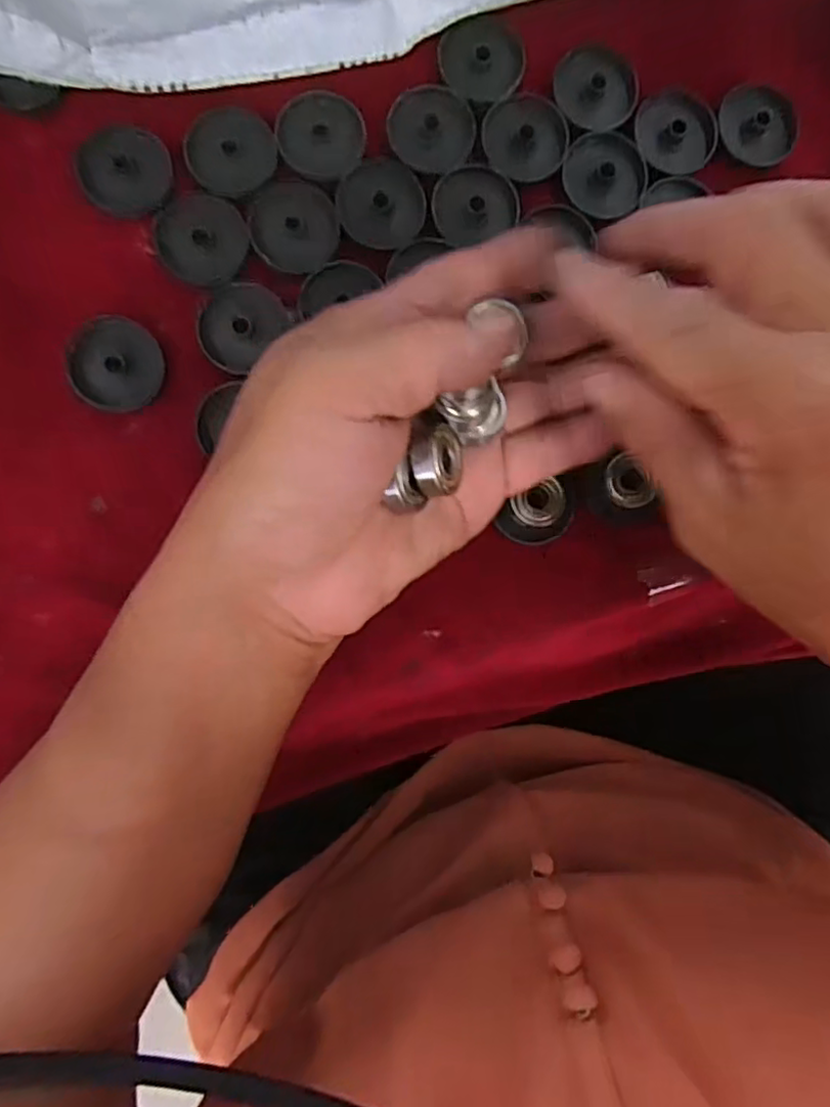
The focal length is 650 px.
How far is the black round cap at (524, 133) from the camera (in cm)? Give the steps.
Edges: (524, 94), (524, 184)
Physical span ≈ 3.5 cm
Span in pixels = 184 - 94 = 90 px
Depth = focal length × physical span / span in pixels = 650 × 3.5 / 90 = 25.3 cm
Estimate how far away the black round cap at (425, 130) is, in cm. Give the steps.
Edges: (430, 85), (430, 175)
Physical span ≈ 3.4 cm
Span in pixels = 175 - 85 = 90 px
Depth = focal length × physical span / span in pixels = 650 × 3.4 / 90 = 24.6 cm
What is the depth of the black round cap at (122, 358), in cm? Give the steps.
Edges: (65, 364), (166, 364)
Physical span ≈ 3.7 cm
Span in pixels = 166 - 65 = 101 px
Depth = focal length × physical span / span in pixels = 650 × 3.7 / 101 = 23.8 cm
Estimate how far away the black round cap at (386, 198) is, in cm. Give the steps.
Edges: (380, 157), (380, 250)
Physical span ≈ 3.5 cm
Span in pixels = 250 - 157 = 93 px
Depth = focal length × physical span / span in pixels = 650 × 3.5 / 93 = 24.5 cm
